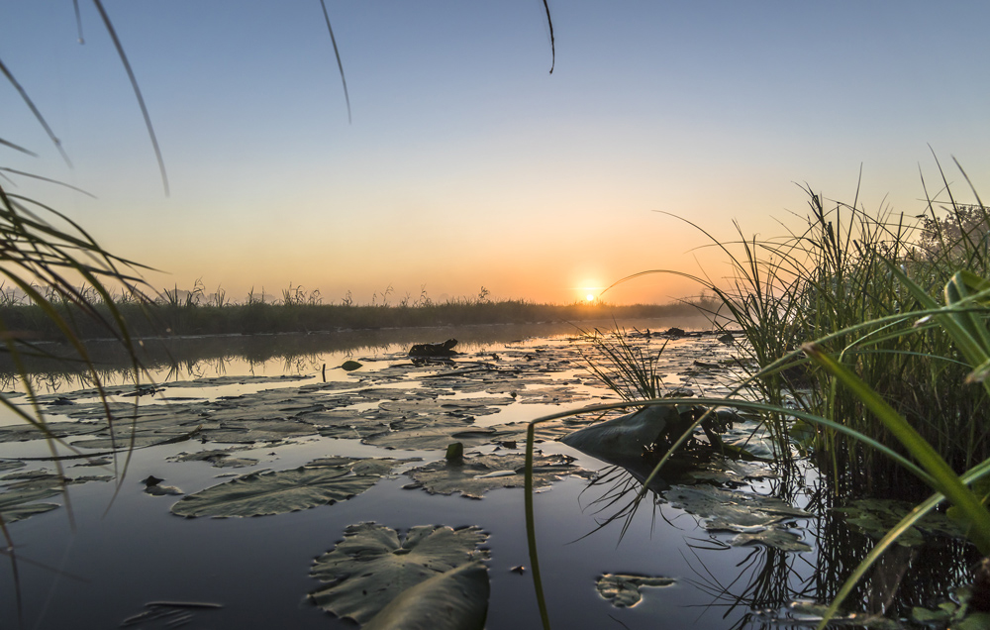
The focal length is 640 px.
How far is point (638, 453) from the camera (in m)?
1.12
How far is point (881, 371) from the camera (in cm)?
85.9
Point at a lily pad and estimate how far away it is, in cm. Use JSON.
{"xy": [276, 491], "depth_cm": 91.3}
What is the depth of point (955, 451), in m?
0.83
